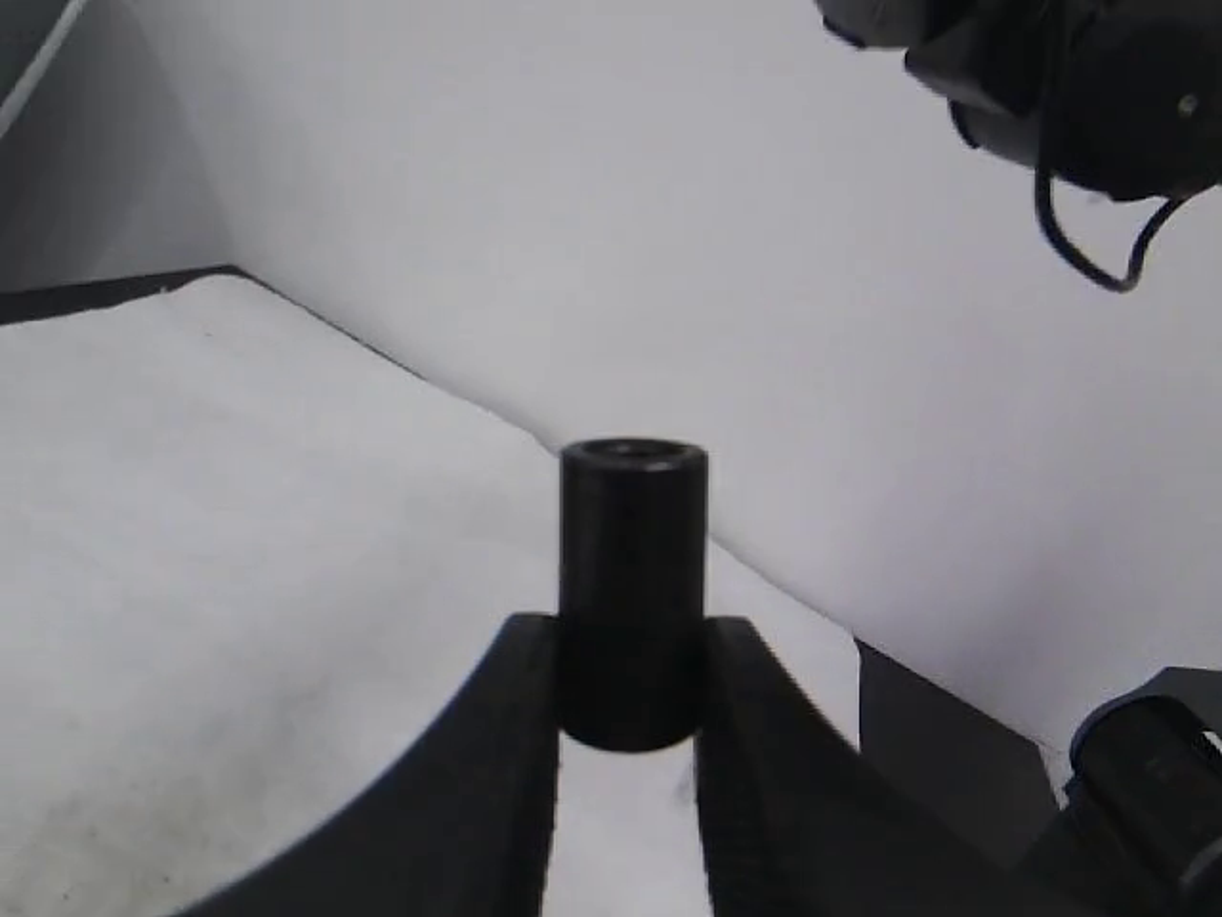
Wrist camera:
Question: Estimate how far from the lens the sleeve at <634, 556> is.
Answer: Roughly 10.6 centimetres.

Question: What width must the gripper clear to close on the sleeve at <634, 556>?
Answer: Around 1.7 centimetres, I'd say.

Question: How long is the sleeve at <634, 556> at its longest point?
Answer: That's around 3.6 centimetres.

